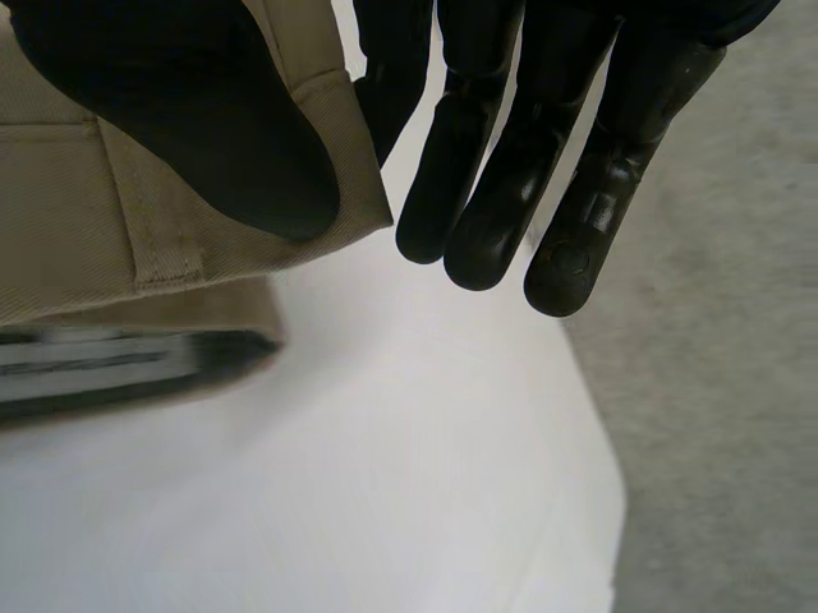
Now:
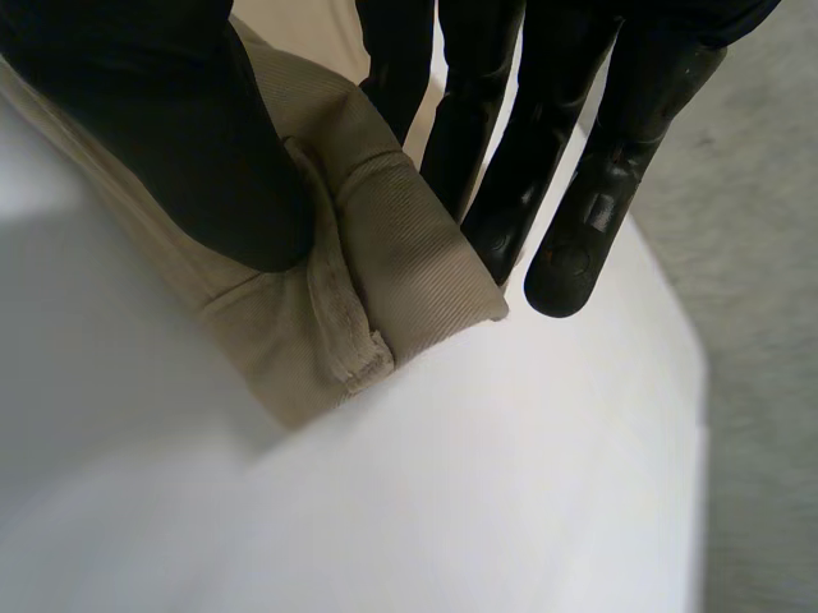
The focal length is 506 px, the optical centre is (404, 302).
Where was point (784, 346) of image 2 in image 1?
[701, 496]
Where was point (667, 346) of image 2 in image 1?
[589, 489]
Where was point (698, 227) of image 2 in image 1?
[633, 368]
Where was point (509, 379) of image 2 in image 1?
[404, 572]
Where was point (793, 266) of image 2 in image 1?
[716, 421]
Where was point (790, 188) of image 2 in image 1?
[719, 348]
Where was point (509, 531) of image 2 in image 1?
out of view
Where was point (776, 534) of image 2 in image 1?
out of view
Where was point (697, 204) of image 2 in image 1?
[634, 347]
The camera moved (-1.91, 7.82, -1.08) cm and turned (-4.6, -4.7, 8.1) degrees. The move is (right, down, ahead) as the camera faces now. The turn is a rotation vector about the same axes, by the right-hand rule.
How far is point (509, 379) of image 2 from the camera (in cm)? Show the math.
Same point in image 1: (404, 572)
Lens distortion: small
Without the rotation = (404, 572) rotated by (4.6, 4.7, -8.1) degrees = (479, 518)
Parallax in y = 518 − 379 = 139 px
Pixels from centre = 518 − 302 = 216 px
Depth = (focal length × move down − pixels from centre × move ahead) / parallax = (506 × 7.82 − 216 × (-1.08)) / 139 = (3956.92 − (-233.28)) / 139 = 4190.2 / 139 = 30.1 cm
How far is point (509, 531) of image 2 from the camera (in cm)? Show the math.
Same point in image 1: out of view, so can't triangulate
Depth by eye ≈ 26.6 cm
